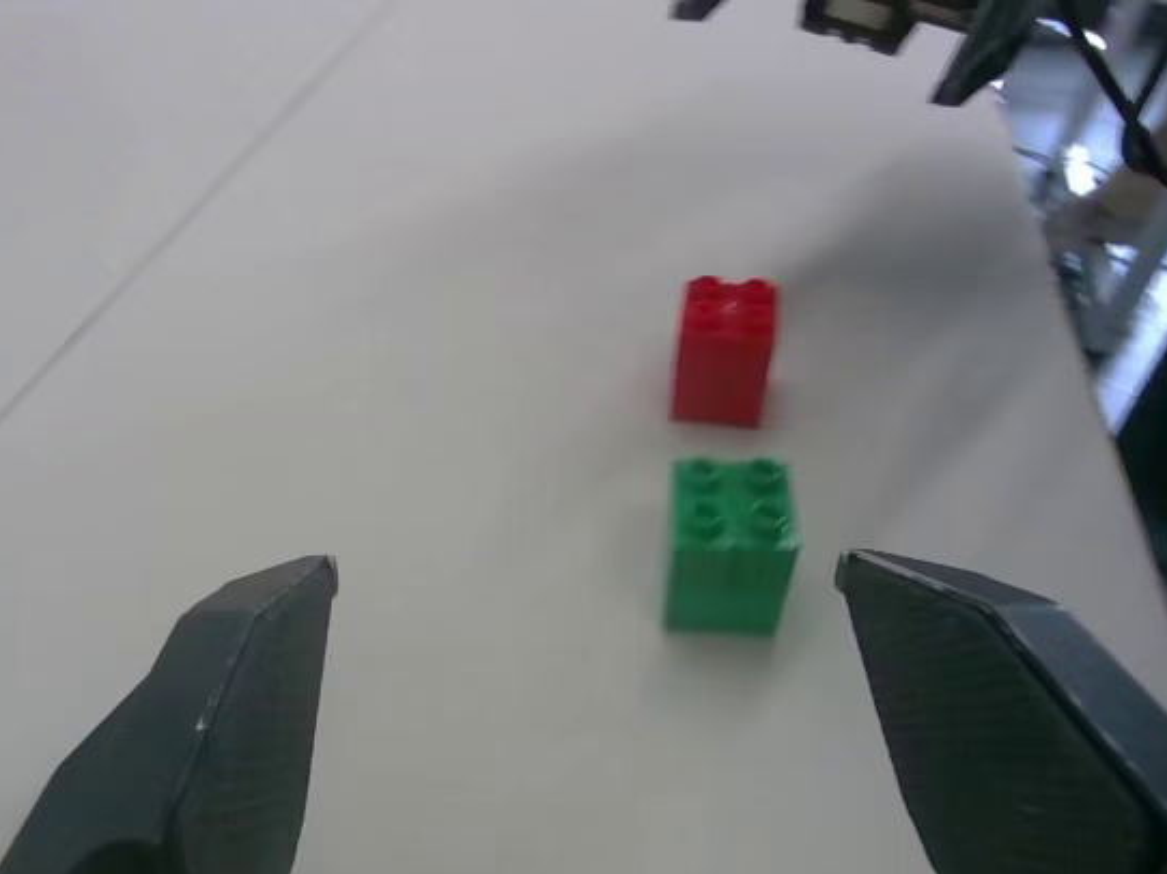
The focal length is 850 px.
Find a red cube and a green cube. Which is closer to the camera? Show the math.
Red cube: pixel (726, 334), depth ≈ 27.4 cm
Green cube: pixel (737, 543), depth ≈ 21.4 cm
Compare the depths: 21.4 < 27.4
Closer: green cube
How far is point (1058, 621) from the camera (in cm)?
7.2
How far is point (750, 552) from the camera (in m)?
0.214
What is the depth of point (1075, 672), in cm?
6.6
